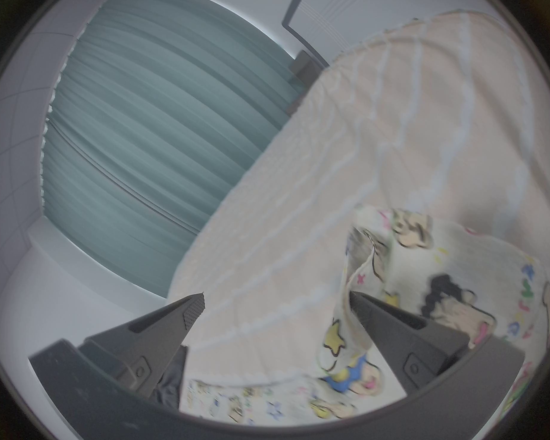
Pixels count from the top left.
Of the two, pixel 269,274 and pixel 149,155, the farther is pixel 149,155.
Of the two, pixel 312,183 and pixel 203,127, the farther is pixel 203,127.
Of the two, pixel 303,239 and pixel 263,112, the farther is pixel 263,112.
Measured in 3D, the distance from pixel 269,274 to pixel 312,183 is 186 millimeters.
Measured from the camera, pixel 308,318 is 153 millimeters away.
